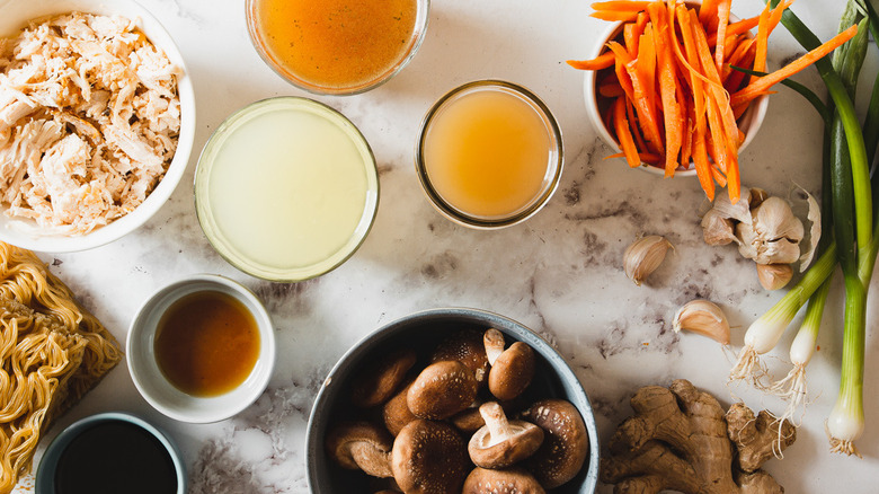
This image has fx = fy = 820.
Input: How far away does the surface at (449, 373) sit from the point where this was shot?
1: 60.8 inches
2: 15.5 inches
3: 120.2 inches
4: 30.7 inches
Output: 2
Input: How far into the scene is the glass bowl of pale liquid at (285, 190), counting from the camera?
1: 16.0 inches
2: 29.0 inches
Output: 1
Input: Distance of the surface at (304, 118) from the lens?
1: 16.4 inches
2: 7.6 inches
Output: 1
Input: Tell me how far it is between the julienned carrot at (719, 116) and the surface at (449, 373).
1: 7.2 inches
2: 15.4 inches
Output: 1
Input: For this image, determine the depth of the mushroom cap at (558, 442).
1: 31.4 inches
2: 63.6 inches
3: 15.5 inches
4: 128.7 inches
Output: 3
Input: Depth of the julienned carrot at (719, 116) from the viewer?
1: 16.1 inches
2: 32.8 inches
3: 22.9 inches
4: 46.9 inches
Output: 1
